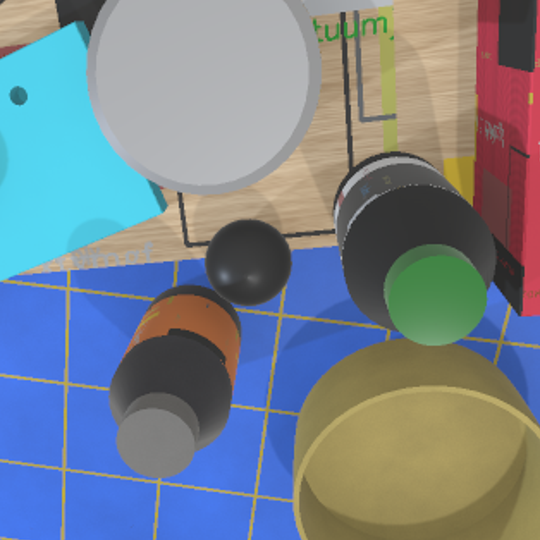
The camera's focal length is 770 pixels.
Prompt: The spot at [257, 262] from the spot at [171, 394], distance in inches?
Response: 2.9

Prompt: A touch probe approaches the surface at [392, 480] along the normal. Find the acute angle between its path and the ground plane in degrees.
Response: 90

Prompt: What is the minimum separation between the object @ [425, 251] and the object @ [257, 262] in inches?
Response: 0.8

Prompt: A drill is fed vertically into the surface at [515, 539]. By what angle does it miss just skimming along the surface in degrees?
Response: 1

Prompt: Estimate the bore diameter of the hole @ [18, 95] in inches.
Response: 0.3

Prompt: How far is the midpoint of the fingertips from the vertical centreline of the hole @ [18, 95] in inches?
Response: 4.8

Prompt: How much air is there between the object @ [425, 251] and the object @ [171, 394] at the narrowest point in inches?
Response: 2.4

